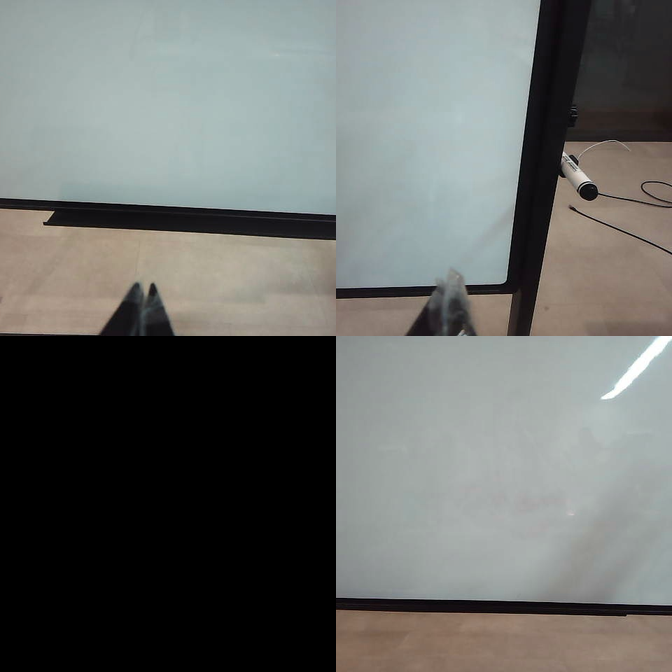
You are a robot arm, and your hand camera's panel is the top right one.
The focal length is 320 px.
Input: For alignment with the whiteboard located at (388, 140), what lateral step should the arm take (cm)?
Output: Left 7.7 centimetres
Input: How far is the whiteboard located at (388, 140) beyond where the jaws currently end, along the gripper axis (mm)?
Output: Around 203 millimetres
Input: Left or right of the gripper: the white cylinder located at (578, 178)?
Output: Right
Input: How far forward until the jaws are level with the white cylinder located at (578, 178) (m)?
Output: Around 0.170 metres
